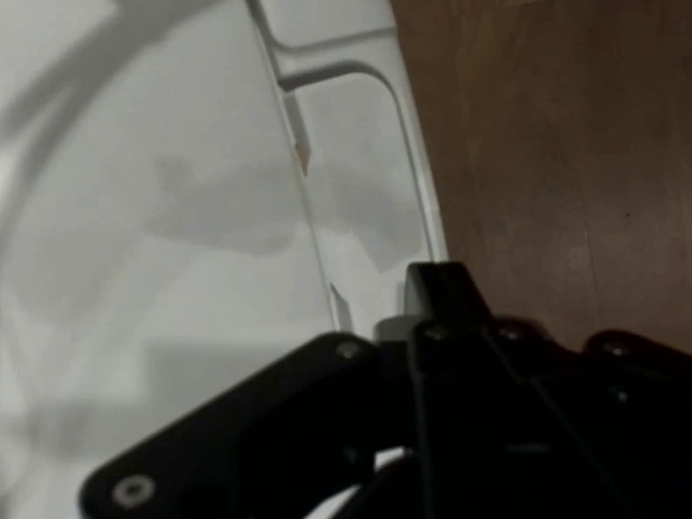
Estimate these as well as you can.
Of point column 122, row 226 and point column 387, row 86, is the latter farther from the camera? (Y/N)
Y.
Are the camera and the lid near column 130, row 131 separated by more than 40 centimeters? (Y/N)
N.
For this image, determine the depth of point column 66, row 44.
16.2 centimeters.
So how far away from us is point column 549, row 32 in this picture?
84.7 centimeters.
Where along the depth axis is the recessed panel near column 353, row 140, counting from the camera?
19.4 centimeters.
